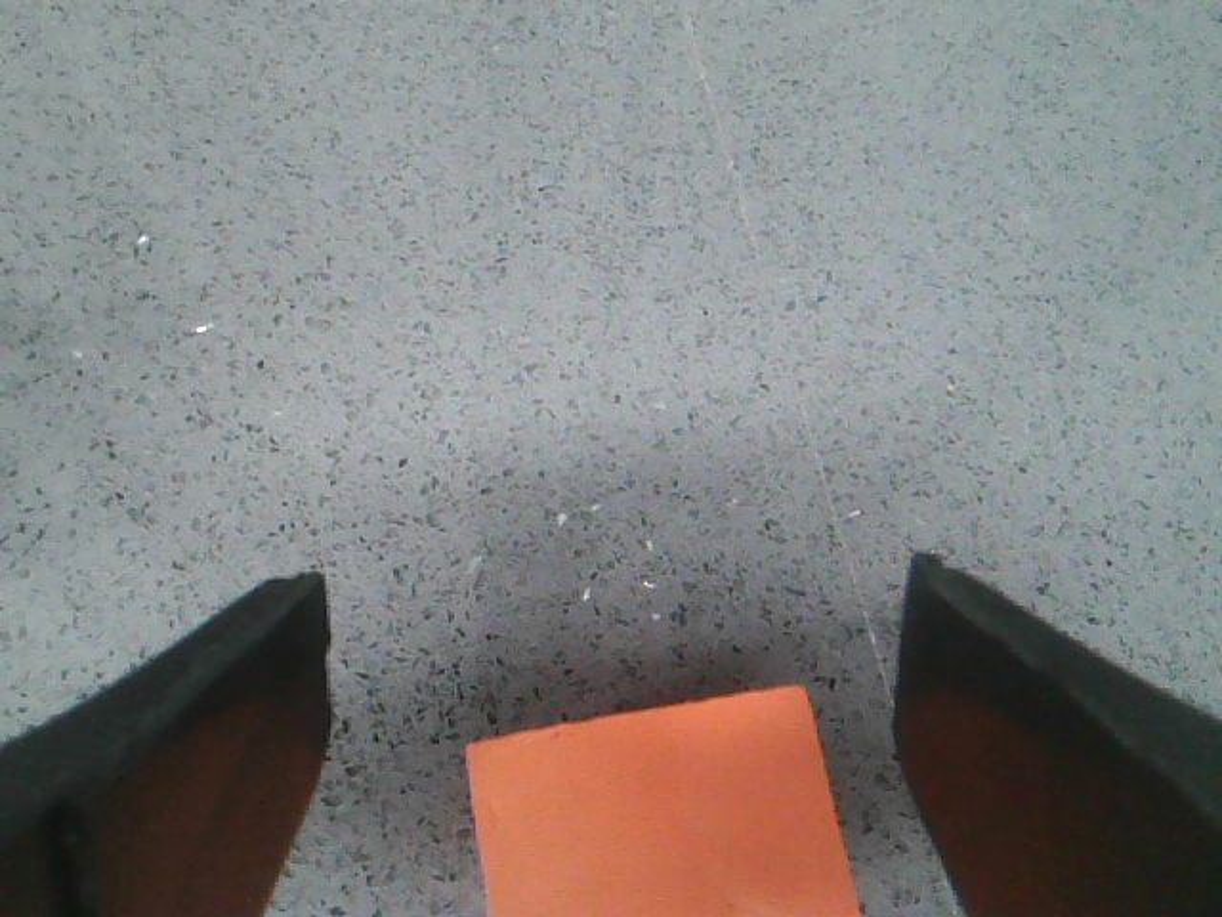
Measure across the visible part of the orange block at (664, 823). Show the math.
Physical size ≈ 5.7 cm
Endpoints: (482, 851), (831, 799)
Size in the image = √((831 − 482)² + (851 − 799)²) = 353 px
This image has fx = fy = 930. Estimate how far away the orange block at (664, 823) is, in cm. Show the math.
Depth = focal length × physical size / size in the image = 930 × 5.7 / 353 = 15.0 cm
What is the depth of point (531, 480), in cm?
23.9
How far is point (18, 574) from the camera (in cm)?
21.4
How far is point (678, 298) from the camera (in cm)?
26.8
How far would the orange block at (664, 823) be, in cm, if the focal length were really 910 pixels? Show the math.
Depth = focal length × physical size / size in the image = 910 × 5.7 / 353 = 14.7 cm
